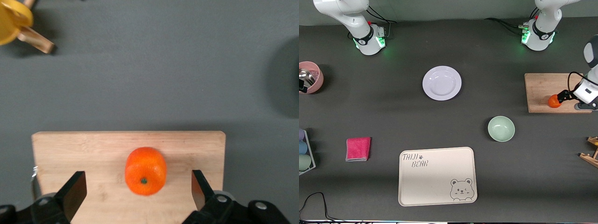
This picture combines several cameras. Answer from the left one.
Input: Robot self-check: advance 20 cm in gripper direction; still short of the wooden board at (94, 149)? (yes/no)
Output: No.
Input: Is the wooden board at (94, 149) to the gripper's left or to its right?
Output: left
